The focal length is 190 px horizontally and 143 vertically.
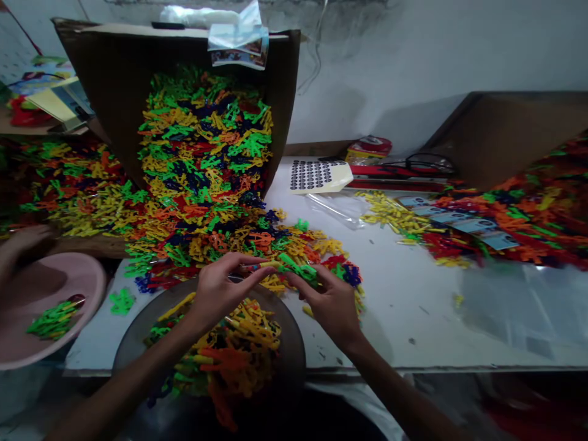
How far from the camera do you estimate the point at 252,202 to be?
2.458ft

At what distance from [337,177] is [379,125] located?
534 millimetres

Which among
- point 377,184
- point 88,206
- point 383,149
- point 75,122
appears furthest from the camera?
point 383,149

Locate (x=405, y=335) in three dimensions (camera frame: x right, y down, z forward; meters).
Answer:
(0.249, 0.354, 0.535)

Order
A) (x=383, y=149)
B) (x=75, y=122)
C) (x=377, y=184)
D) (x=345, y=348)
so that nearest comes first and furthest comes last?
(x=345, y=348), (x=75, y=122), (x=377, y=184), (x=383, y=149)

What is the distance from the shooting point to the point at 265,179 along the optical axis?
724mm

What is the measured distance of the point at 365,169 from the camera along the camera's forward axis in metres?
0.973

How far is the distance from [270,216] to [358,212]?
347 millimetres

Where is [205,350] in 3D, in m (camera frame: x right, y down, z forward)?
(-0.152, 0.302, 0.312)

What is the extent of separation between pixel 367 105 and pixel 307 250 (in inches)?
42.30

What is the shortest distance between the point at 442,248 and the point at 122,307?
3.193 ft

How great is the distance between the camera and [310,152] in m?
1.226

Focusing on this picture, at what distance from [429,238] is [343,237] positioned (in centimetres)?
28.4

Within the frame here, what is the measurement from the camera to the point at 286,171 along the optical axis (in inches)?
40.90

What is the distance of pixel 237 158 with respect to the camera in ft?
2.176

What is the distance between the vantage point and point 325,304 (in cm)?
27.4

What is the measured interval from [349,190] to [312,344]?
0.795 m

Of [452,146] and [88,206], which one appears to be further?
[452,146]

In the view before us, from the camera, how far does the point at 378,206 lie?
0.903 meters

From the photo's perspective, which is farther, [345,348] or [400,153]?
[400,153]

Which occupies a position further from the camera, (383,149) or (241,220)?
(383,149)

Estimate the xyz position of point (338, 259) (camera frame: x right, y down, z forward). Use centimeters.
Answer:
(12.9, 15.8, 64.8)

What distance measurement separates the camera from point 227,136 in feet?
2.046
